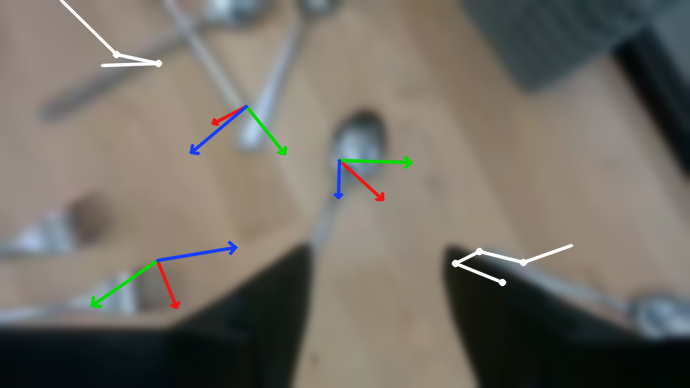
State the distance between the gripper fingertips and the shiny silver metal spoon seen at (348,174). 0.158m
